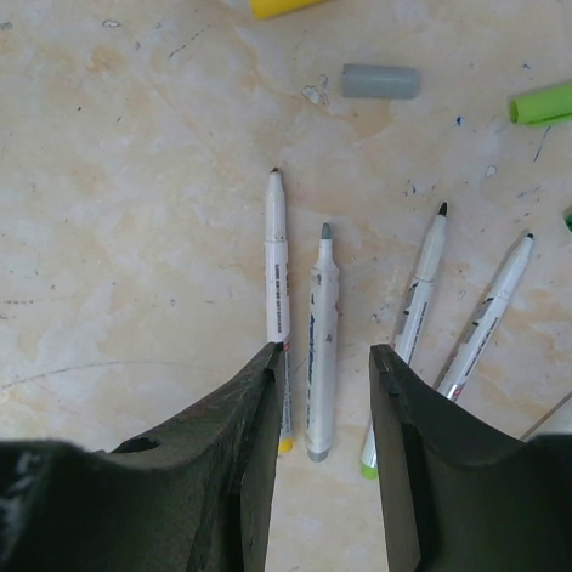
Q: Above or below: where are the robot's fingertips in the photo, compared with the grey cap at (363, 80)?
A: The robot's fingertips appear below the grey cap at (363, 80) in the photo.
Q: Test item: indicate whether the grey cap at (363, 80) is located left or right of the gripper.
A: That's right.
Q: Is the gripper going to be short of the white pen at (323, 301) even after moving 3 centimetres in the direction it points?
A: Yes
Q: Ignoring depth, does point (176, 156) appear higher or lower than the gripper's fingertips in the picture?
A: Point (176, 156) is higher in the picture.
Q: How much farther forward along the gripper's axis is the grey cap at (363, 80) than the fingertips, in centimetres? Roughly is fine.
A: 10 centimetres more.
